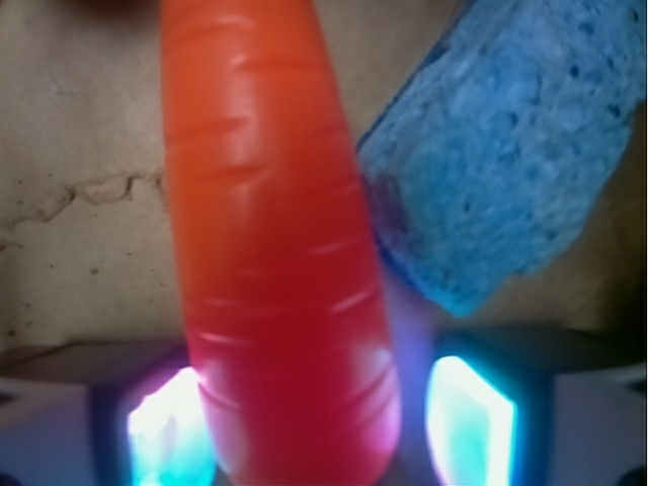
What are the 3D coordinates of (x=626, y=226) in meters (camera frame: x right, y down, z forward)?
(0.067, -0.005, 0.064)

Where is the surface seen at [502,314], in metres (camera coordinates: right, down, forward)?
(0.039, 0.013, 0.065)

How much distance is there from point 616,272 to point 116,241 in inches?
3.96

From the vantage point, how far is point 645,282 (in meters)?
0.065

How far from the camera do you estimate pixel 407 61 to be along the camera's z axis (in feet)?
0.188

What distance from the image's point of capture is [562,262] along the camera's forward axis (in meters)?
0.065

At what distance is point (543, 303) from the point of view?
0.217 feet

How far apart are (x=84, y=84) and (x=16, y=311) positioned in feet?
0.140

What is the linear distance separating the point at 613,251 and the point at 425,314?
0.043 metres

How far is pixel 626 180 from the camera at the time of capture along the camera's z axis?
0.062 m

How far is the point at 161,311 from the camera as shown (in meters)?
0.060

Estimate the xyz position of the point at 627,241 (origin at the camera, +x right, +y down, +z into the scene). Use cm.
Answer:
(6.8, -0.1, 6.5)

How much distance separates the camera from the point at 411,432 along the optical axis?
0.068m

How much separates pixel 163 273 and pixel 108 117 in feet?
0.092

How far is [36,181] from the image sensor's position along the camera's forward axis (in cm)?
5.4

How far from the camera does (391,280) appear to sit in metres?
0.064

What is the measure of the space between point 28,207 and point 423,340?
0.252 ft
